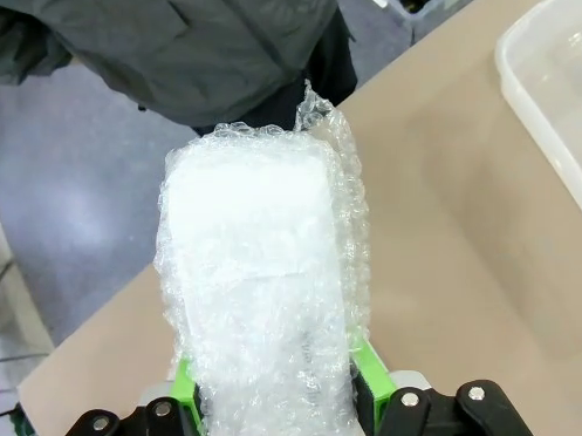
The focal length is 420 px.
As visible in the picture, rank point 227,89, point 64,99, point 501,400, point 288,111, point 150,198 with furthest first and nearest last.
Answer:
point 64,99, point 150,198, point 288,111, point 227,89, point 501,400

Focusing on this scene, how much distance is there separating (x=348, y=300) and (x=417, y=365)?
14.80 inches

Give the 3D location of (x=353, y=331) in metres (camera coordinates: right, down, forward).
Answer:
(0.019, 0.035, 0.127)

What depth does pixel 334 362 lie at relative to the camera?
0.398 ft

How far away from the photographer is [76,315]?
1.702 meters

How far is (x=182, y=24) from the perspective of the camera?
419 mm

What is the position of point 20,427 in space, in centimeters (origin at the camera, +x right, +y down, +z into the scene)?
(-124.0, 96.0, 151.0)

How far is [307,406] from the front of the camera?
0.122m

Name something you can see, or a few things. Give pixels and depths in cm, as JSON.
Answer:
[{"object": "bubble-wrapped clock", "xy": [259, 294], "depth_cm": 11.6}]

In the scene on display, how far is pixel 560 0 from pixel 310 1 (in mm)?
307

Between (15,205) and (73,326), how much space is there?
28.40 inches

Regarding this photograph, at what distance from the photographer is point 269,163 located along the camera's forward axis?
4.59 inches

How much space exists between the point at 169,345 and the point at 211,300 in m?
0.472

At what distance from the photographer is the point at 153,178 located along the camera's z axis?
1.607 m

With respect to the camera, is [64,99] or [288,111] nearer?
[288,111]

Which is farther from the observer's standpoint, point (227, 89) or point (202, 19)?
point (227, 89)

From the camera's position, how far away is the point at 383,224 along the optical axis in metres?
0.466

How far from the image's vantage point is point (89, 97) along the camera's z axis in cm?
174.0
